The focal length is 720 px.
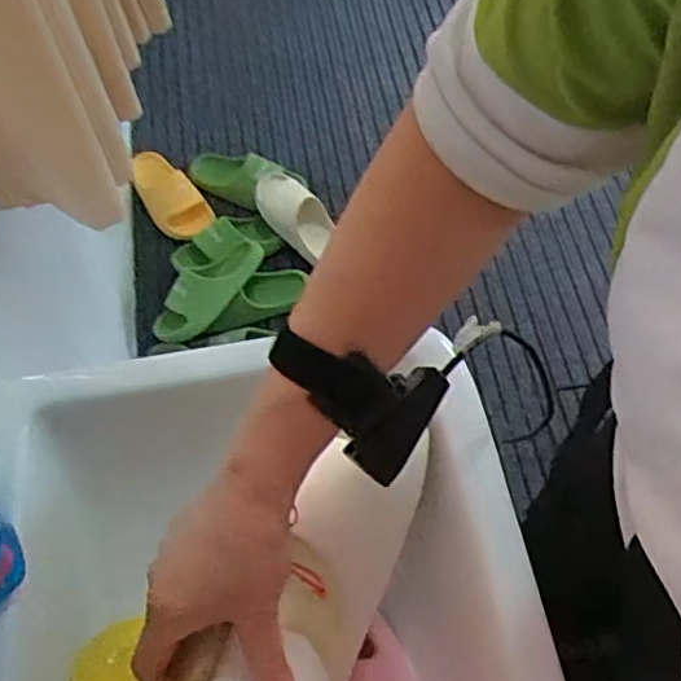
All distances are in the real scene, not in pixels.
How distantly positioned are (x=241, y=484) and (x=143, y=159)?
1392 mm

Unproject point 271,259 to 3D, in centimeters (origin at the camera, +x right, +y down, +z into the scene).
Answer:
(-14.2, -16.6, 148.3)

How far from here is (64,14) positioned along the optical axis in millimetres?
687

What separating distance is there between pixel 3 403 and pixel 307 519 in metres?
0.249

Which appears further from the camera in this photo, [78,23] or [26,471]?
[78,23]

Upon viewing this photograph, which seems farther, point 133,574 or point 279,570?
point 133,574

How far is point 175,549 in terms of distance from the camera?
1.298 ft

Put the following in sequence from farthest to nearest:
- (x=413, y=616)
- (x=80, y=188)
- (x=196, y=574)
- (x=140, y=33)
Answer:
(x=140, y=33) → (x=80, y=188) → (x=413, y=616) → (x=196, y=574)

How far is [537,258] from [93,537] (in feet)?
1.321

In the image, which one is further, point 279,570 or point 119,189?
point 119,189

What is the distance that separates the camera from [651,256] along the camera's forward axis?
239mm

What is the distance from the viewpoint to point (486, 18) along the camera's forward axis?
0.290 meters

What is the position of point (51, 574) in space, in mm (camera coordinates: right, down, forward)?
(-222, 179, 555)

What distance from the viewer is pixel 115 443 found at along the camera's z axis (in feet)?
1.881

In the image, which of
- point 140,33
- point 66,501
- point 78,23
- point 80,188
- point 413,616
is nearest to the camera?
point 413,616

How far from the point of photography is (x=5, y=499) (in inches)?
21.23

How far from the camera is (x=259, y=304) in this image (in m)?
1.438

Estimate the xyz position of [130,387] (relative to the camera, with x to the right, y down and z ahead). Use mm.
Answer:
(-160, 36, 552)

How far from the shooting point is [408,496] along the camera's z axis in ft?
1.624

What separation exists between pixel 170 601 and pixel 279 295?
108.9 centimetres

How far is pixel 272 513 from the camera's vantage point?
15.01 inches

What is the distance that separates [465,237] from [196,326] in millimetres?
1089

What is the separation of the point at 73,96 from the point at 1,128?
7.9 cm
